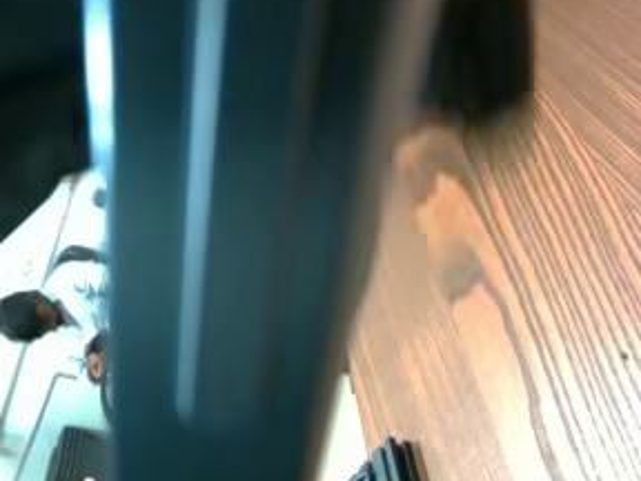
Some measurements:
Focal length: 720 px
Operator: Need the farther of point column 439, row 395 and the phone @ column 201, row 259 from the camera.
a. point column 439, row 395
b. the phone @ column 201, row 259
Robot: a.
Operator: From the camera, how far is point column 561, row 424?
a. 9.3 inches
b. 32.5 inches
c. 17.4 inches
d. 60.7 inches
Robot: c.
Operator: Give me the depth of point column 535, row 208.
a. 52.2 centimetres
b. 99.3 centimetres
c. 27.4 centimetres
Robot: a.
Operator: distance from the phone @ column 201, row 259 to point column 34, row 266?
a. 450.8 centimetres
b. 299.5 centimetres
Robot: b.
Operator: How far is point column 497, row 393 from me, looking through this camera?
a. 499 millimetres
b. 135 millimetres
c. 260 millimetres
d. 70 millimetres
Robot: a.
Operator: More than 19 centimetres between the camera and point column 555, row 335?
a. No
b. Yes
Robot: b.
